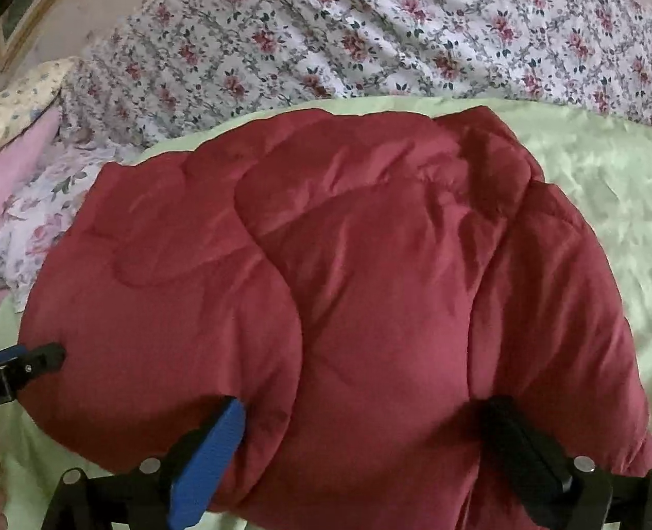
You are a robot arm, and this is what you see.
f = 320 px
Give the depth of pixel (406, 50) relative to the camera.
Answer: 410 mm or so.
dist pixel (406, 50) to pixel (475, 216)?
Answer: approx 420 mm
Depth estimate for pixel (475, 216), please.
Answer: I'd say 143 mm.
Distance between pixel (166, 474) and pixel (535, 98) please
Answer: ~604 mm
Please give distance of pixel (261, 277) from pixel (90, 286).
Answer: Approximately 143 mm.
